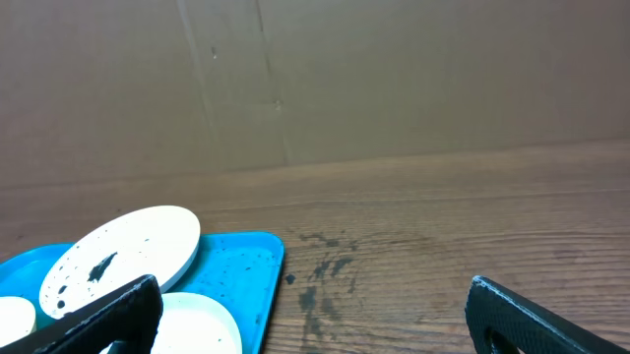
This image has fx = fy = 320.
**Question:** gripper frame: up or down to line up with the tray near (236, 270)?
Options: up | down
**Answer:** down

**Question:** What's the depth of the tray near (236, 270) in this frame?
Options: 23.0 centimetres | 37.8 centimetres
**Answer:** 37.8 centimetres

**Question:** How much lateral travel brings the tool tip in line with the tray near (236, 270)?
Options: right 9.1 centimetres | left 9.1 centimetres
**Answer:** left 9.1 centimetres

